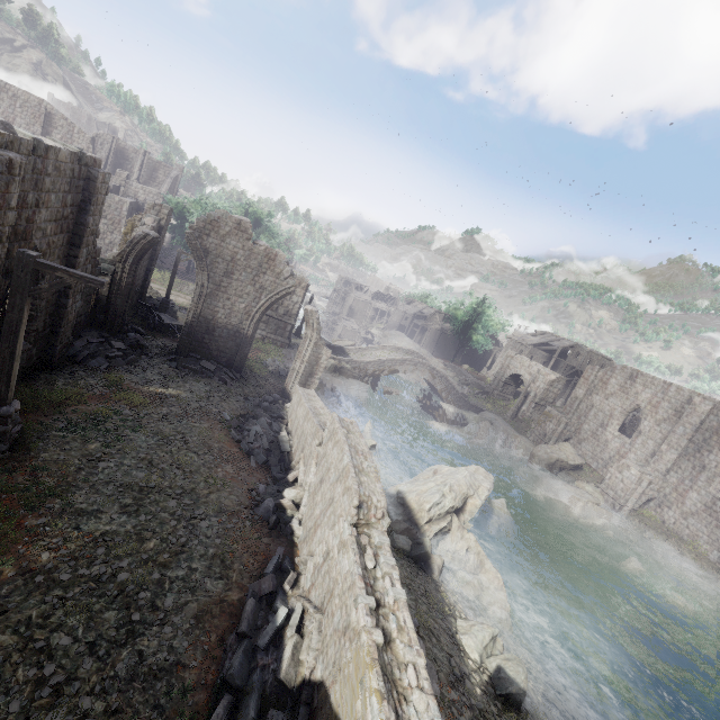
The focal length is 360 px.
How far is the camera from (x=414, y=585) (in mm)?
10953

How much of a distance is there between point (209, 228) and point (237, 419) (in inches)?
352

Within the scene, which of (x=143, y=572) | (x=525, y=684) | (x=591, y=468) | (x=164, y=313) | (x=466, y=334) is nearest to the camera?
(x=143, y=572)

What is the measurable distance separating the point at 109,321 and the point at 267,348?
11543 mm

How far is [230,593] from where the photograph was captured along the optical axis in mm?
7258

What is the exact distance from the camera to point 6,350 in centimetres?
774

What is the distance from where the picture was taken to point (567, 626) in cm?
1567

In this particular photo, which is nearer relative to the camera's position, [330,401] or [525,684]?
[525,684]

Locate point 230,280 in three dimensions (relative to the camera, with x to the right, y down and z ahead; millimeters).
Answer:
(-6401, -3907, 17734)

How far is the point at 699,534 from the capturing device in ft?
81.8

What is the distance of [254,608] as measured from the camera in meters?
6.94

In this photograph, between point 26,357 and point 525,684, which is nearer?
point 525,684

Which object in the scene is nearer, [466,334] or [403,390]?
[403,390]

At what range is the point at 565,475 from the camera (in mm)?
31375

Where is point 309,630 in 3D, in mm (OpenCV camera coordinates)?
(-904, 4885, 6500)

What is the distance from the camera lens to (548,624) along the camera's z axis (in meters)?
15.1

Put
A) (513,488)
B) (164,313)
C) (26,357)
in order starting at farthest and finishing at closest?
(513,488), (164,313), (26,357)

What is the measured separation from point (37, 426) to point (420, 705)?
11129 millimetres

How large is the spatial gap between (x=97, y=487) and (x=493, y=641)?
456 inches

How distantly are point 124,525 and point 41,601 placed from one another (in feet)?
6.46

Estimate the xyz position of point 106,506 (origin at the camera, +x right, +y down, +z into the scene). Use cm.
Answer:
(-572, 331, 812)

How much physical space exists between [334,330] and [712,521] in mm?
57333

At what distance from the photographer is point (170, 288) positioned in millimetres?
25031
